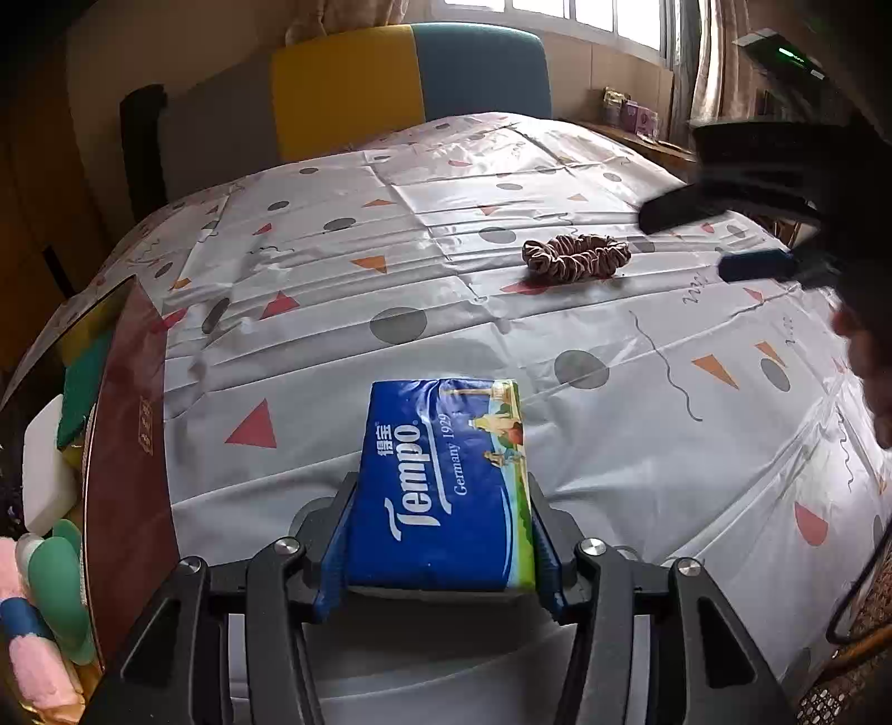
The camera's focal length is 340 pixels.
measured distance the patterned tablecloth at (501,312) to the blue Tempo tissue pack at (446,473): 0.121 metres
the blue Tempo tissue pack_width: 0.049 metres
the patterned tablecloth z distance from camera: 0.191 metres
